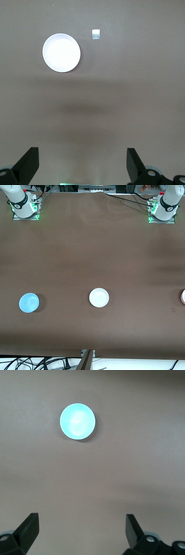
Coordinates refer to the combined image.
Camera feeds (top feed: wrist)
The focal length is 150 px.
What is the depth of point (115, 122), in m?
0.59
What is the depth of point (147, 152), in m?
0.64
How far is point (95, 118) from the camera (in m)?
0.59
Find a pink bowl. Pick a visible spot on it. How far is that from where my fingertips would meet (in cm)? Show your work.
Where the fingertips would meet: pixel (83, 150), depth ~ 16.4 cm
Pink bowl: pixel (61, 52), depth ~ 51.4 cm
Ahead = object depth - fingertip depth = 51.4 - 16.4 = 35.0 cm
Right of the fingertips ~ -9.8 cm
Down from the fingertips ~ -20.5 cm
Distance = sqrt(ahead**2 + right**2 + down**2) = sqrt(35.0**2 + (-9.8)**2 + (-20.5)**2) = 41.7 cm
